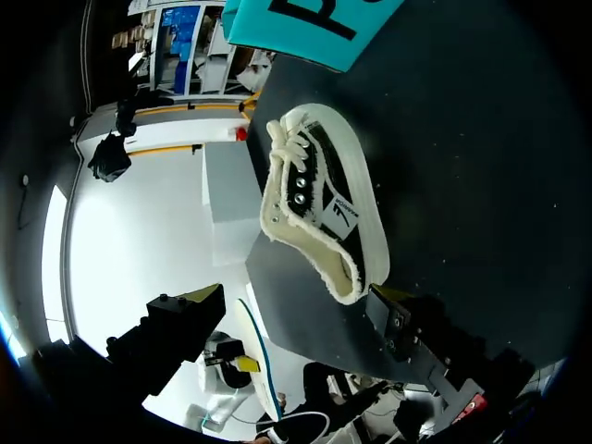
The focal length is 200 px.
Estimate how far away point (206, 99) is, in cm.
180.9
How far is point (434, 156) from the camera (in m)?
0.135
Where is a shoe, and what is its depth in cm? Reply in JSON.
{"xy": [319, 208], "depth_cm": 18.3}
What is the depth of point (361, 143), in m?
0.209
